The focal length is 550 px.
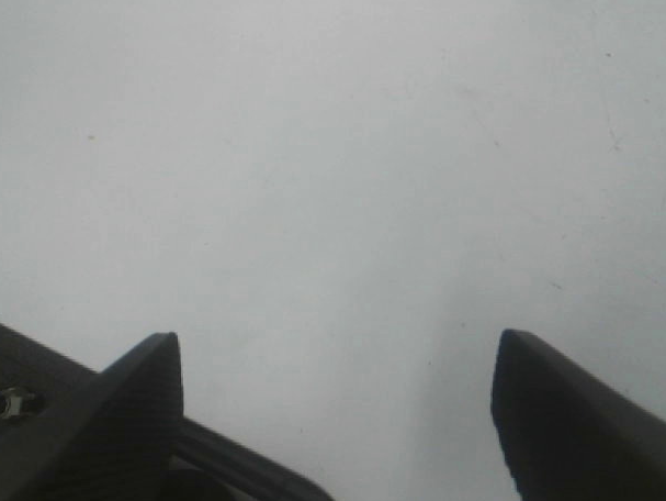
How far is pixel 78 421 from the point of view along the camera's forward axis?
8.2cm

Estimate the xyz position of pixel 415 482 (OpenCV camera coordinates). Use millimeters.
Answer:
(40, 113, 274)

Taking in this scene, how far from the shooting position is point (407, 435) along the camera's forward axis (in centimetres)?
27.8

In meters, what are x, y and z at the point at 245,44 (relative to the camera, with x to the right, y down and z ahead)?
(-0.055, -0.128, 0.339)

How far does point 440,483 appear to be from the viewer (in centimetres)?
27.1

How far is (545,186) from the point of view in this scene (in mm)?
287

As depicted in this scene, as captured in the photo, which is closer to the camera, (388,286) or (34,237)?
(388,286)

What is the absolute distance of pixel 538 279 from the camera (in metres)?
0.28

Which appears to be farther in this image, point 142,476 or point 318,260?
point 318,260

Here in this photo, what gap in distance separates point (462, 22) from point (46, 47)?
0.27 m

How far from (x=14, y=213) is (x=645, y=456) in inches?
14.55

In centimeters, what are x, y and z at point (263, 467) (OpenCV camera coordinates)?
(-3.6, 11.2, 29.0)

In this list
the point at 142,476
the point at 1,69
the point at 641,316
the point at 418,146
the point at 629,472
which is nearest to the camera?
the point at 629,472

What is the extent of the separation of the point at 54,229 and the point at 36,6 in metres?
0.16

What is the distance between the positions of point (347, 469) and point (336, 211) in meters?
0.13

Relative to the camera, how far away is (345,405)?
0.29m

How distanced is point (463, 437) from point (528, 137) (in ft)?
0.52

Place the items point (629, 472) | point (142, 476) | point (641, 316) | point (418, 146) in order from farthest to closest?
point (418, 146) → point (641, 316) → point (142, 476) → point (629, 472)

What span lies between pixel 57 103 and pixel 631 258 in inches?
13.84

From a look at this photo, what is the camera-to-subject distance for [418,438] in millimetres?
277

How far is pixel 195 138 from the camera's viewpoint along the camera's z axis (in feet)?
1.09

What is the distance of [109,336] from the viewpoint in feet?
1.05

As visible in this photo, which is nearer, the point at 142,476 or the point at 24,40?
the point at 142,476
